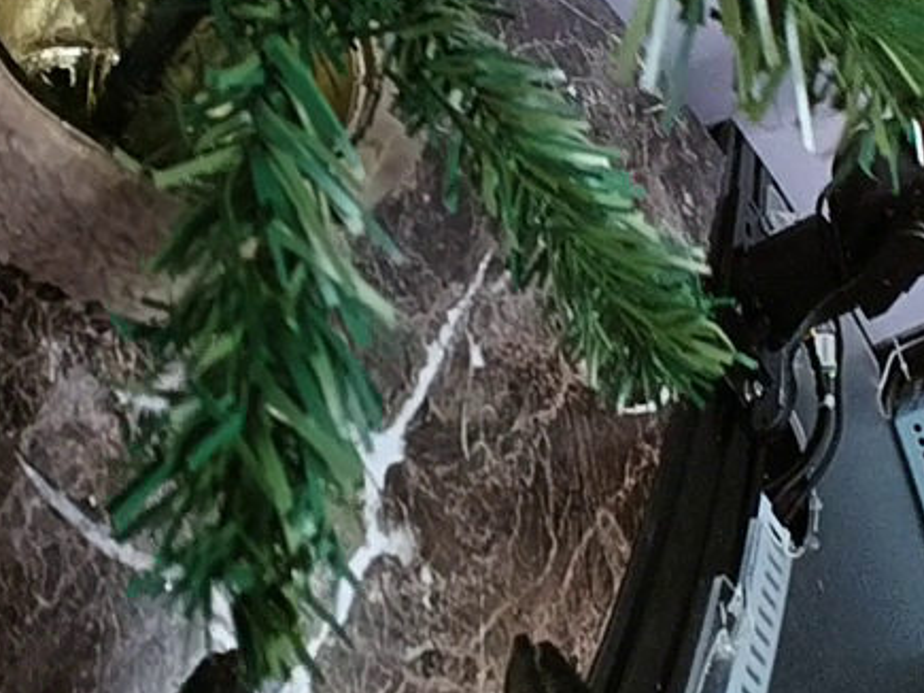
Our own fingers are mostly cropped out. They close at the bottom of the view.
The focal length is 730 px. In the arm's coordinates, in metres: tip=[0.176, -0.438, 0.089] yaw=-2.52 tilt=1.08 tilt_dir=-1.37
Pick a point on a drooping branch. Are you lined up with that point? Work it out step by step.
Drooping branch: at (260, 398)
Where the gripper would land if it went straight down: (177, 671)
Gap right in the image ≈ -0.031 m (measured parallel to the ground, though from here the point appears right of the landing spot)
Gap up in the image ≈ 0.029 m
Image right, in the arm's axes = (cos(yaw), sin(yaw)) = (cos(-2.52), sin(-2.52)) = (-0.813, -0.582)
Image up, in the arm's axes = (-sin(yaw), cos(yaw)) = (0.582, -0.813)
Move = gap right × image right + gap up × image up = -0.031 × (-0.813, -0.582) + 0.029 × (0.582, -0.813) = (0.042, -0.006) m
Goal = tip + move = (0.176, -0.438) + (0.042, -0.006) = (0.218, -0.444) m
Length of the move = √(0.042² + (-0.006)²) = 0.042 m
Lined up (within 0.02 m)? 0.042 ≥ 0.02, so no
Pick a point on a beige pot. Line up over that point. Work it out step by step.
Beige pot: at (22, 175)
Where the gripper would land if it went straight down: (177, 671)
Gap right in the image ≈ -0.059 m
Gap up in the image ≈ 0.077 m
Image right, in the arm's axes = (cos(yaw), sin(yaw)) = (cos(-2.52), sin(-2.52)) = (-0.813, -0.582)
Image up, in the arm's axes = (-sin(yaw), cos(yaw)) = (0.582, -0.813)
Move = gap right × image right + gap up × image up = -0.059 × (-0.813, -0.582) + 0.077 × (0.582, -0.813) = (0.093, -0.028) m
Goal = tip + move = (0.176, -0.438) + (0.093, -0.028) = (0.269, -0.466) m
Length of the move = √(0.093² + (-0.028)²) = 0.097 m
Lined up already (within 0.02 m)? 0.097 ≥ 0.02, so no
